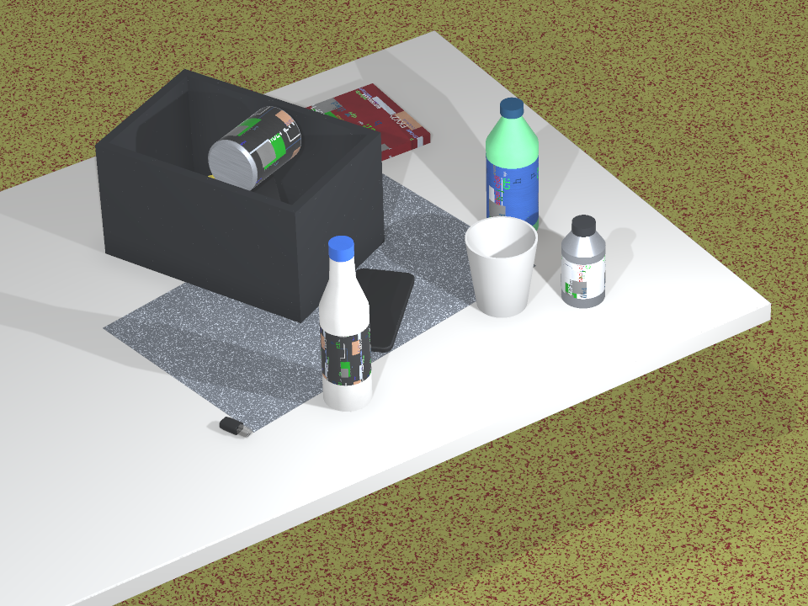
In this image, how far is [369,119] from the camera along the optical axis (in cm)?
461.9

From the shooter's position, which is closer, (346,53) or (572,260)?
(572,260)

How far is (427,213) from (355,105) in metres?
0.253

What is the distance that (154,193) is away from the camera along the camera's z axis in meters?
4.301

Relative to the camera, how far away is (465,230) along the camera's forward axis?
443.6 cm

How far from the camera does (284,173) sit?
4.434 m

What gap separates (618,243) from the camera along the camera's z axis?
173.41 inches

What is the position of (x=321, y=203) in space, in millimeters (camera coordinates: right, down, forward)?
(-103, -123, 4235)

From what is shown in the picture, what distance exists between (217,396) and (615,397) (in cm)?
122.1

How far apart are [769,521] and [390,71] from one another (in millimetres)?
895

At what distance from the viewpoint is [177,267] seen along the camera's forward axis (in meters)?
4.354

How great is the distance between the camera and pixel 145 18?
6.161 metres

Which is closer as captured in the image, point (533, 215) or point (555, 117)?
point (533, 215)

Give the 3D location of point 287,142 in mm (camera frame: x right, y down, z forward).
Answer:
(-147, -202, 4317)

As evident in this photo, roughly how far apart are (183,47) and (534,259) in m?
1.951

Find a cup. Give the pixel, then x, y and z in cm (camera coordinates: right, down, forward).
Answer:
(501, 263), at (12.0, -4.8, 421.9)

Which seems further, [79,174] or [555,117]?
[555,117]

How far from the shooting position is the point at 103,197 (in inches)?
171.53
